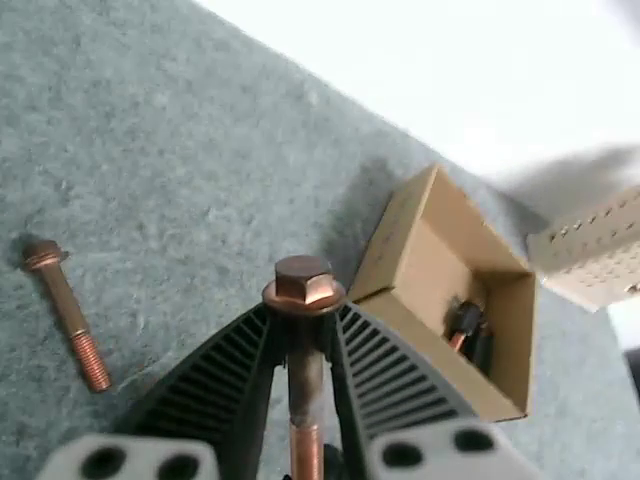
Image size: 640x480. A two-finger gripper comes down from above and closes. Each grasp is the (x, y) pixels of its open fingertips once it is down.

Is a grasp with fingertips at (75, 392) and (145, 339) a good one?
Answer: No

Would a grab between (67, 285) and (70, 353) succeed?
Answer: No

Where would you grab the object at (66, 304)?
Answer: [[32, 335], [102, 303]]

